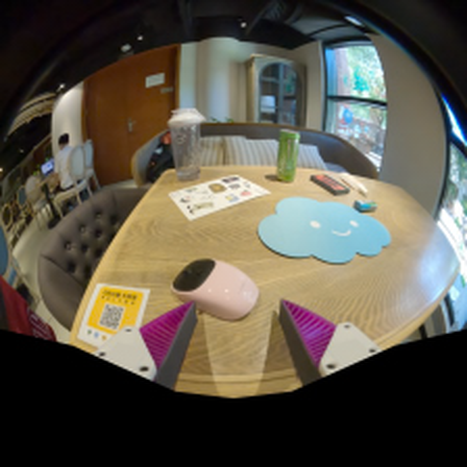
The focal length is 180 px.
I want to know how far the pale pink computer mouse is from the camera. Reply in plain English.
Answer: Seen from the camera, the pale pink computer mouse lies at a depth of 19.0 cm.
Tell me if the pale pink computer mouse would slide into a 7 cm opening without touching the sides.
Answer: yes
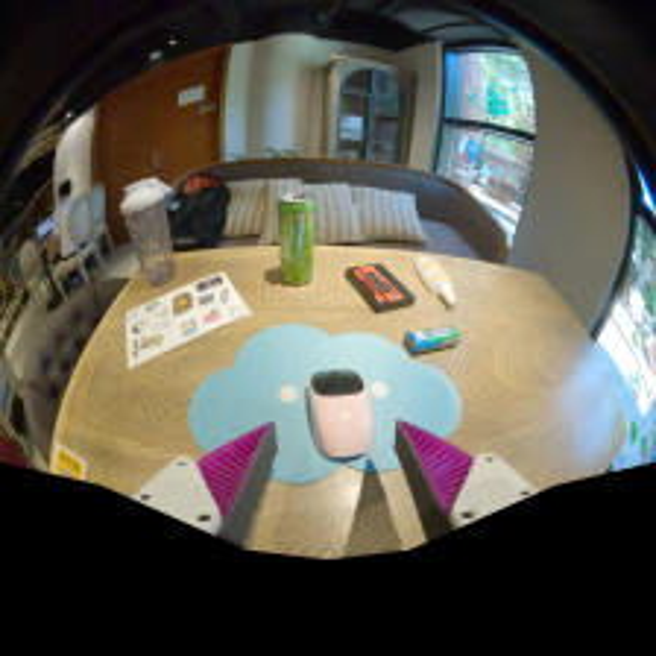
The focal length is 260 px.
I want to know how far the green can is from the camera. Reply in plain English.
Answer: Seen from the camera, the green can lies at a depth of 35.3 cm.
